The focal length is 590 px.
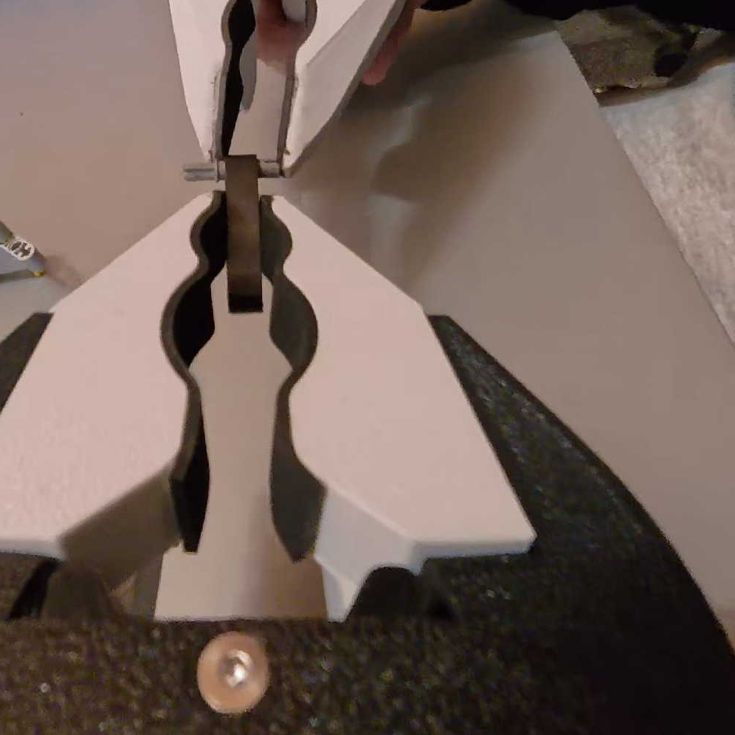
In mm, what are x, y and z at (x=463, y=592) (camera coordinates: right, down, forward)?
(8, 21, 68)

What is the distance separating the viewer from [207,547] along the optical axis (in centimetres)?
17.2

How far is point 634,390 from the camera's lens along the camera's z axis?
19.0cm

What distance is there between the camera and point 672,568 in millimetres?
75

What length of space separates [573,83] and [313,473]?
0.241 metres

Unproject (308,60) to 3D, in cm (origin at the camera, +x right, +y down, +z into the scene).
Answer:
(-1.5, -7.4, 13.2)

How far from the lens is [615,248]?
0.214m

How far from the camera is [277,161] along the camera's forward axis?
138 millimetres

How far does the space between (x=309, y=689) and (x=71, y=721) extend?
0.063 feet

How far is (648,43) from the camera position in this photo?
4.466ft

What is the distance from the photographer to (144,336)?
0.087 meters

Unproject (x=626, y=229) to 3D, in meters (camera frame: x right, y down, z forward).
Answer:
(0.082, -0.050, 0.217)

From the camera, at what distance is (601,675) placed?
0.065m

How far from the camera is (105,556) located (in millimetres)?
66
